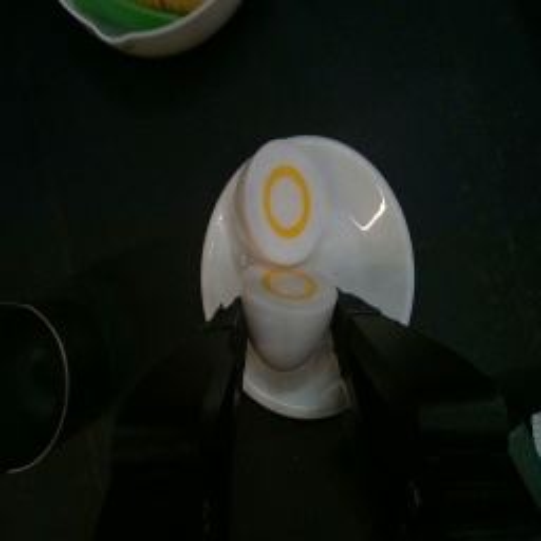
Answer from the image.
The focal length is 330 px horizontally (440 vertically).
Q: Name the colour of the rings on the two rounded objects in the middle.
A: Yellow-orange
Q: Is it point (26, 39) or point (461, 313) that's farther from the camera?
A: Point (26, 39).
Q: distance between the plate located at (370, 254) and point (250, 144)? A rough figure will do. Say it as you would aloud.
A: Three inches.
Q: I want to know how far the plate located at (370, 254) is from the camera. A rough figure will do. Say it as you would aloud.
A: Six inches.
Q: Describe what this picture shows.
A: A black gripper holds one of two white toy egg halves with yellow rings over a white plate on a dark surface, with part of a white bowl at the top and a dark round object on the left.
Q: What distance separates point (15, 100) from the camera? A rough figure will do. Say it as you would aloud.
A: Seven inches.
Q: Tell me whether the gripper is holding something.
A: Yes, it is.
